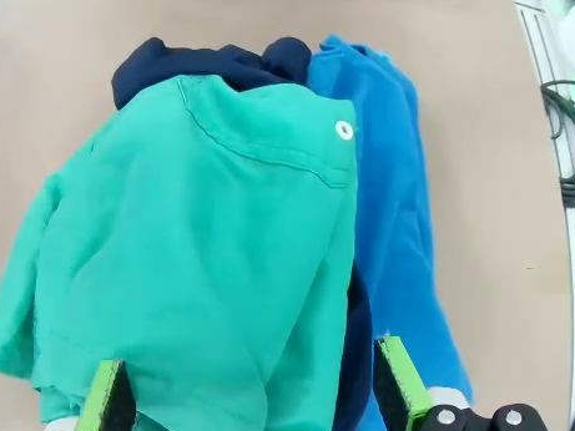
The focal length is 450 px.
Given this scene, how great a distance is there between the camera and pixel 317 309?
19.3 centimetres

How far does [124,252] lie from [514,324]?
32.8cm

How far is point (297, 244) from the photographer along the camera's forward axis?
187mm

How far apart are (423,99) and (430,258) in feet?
0.515

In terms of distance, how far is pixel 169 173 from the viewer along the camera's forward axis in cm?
17.9

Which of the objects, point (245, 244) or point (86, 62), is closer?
point (245, 244)

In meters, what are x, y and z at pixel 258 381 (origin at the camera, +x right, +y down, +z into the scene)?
(-0.010, 0.063, 0.162)

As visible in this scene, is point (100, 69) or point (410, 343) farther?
point (100, 69)

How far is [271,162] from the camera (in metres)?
0.198

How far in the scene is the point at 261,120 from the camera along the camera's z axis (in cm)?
20.3

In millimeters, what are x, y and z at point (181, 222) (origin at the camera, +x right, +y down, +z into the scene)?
(-41, 3, 170)

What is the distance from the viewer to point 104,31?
0.378 m

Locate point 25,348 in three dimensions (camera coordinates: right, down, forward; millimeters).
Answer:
(-152, 78, 224)

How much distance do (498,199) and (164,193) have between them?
0.313m

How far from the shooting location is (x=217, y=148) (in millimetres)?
193

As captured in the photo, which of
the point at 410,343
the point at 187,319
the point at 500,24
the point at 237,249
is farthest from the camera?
the point at 500,24

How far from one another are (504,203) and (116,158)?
0.330 metres

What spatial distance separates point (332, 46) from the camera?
1.008ft

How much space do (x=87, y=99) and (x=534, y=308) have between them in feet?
1.427

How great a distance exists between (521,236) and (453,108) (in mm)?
133

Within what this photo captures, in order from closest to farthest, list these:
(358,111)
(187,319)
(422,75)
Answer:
(187,319)
(358,111)
(422,75)

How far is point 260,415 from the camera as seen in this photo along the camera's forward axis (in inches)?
6.30
